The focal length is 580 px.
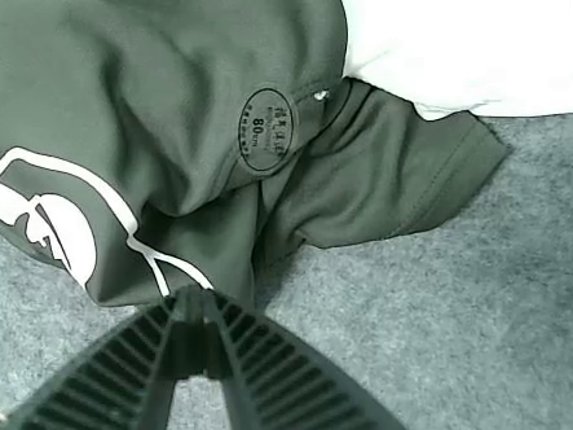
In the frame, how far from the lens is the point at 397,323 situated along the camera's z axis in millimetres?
266

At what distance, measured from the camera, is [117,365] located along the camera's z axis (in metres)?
0.10

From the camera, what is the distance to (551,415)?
0.25 m

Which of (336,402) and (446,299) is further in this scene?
(446,299)

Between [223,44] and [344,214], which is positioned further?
[344,214]

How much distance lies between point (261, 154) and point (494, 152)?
0.332 feet

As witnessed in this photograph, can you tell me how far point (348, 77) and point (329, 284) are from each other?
0.306ft

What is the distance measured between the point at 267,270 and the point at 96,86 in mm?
114

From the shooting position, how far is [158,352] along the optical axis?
105 mm

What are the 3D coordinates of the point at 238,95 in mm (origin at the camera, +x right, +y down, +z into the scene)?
(-18, -46, 221)

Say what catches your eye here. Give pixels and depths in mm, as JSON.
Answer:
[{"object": "dark green shirt", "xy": [123, 86], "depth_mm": 215}, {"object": "white shirt", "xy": [471, 8], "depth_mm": 244}]

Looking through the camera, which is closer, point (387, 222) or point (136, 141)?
point (136, 141)

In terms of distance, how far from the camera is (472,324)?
261 mm

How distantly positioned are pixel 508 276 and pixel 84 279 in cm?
17.7

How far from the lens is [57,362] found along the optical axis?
29.3 cm

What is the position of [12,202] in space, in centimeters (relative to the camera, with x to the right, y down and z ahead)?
(-11.2, -0.5, 23.2)

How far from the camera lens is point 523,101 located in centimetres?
25.7

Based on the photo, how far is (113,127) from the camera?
21.1 cm
